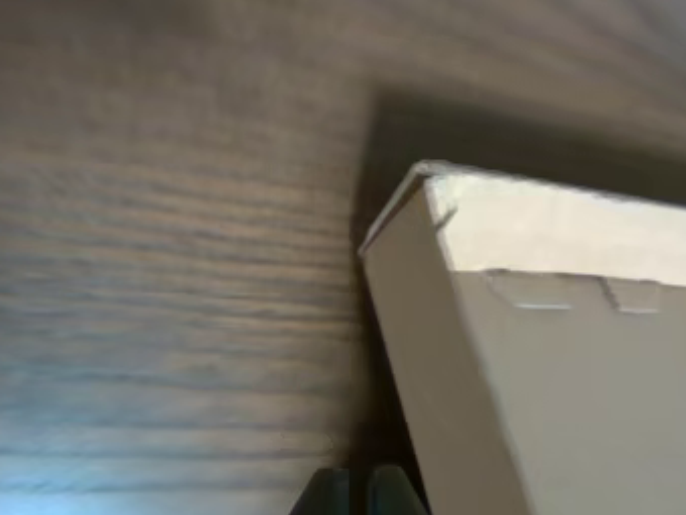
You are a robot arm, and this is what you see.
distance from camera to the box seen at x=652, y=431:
22 cm.
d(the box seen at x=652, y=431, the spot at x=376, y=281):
11 cm.
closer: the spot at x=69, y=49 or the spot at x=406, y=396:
The spot at x=69, y=49.
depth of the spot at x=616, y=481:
20 cm.
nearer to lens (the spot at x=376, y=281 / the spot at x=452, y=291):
The spot at x=452, y=291.
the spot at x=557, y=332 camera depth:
23 cm.
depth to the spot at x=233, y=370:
20 cm.
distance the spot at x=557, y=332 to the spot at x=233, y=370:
11 cm.
